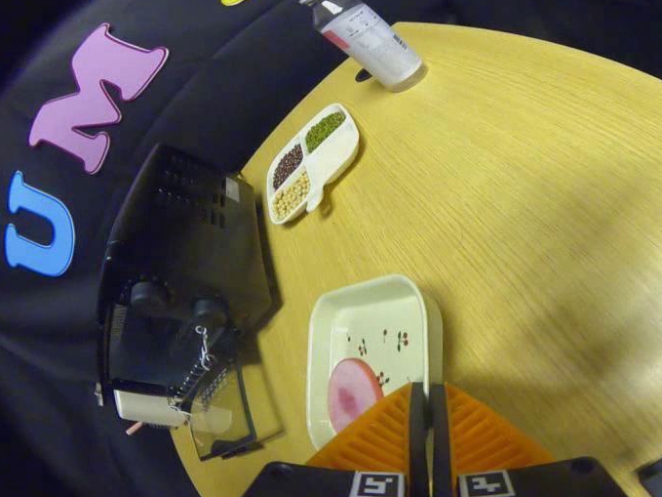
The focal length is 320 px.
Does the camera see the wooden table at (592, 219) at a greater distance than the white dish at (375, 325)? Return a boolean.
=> false
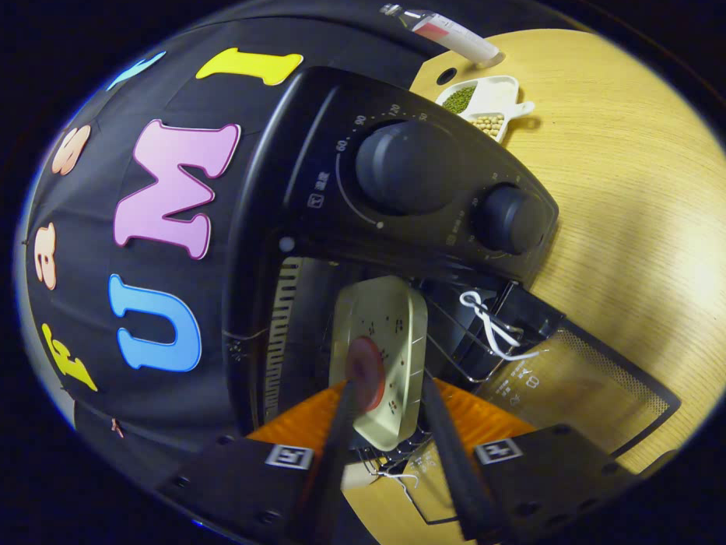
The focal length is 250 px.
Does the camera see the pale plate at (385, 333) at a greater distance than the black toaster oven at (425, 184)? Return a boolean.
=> true
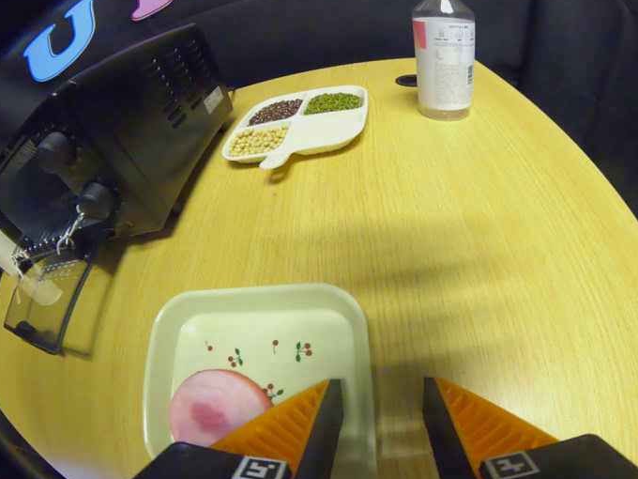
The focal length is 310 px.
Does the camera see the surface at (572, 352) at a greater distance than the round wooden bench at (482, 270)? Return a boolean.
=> false
